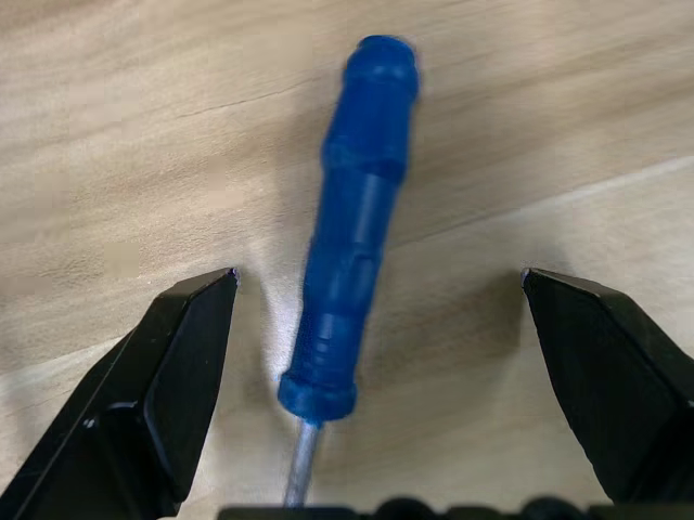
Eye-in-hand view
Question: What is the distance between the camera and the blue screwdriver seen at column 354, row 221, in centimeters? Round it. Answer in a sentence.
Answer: The distance between the lens and the blue screwdriver seen at column 354, row 221 is 9cm.

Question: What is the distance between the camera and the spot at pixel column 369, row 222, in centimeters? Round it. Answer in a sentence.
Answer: The distance between the lens and the spot at pixel column 369, row 222 is 9cm.

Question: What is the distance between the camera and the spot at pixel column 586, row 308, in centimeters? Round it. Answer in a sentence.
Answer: The distance between the lens and the spot at pixel column 586, row 308 is 8cm.

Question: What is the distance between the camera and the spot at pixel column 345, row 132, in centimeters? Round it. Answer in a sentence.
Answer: The distance between the lens and the spot at pixel column 345, row 132 is 9cm.

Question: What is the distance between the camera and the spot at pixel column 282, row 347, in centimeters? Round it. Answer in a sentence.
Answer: The distance between the lens and the spot at pixel column 282, row 347 is 11cm.

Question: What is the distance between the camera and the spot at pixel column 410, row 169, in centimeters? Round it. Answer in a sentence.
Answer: The distance between the lens and the spot at pixel column 410, row 169 is 11cm.

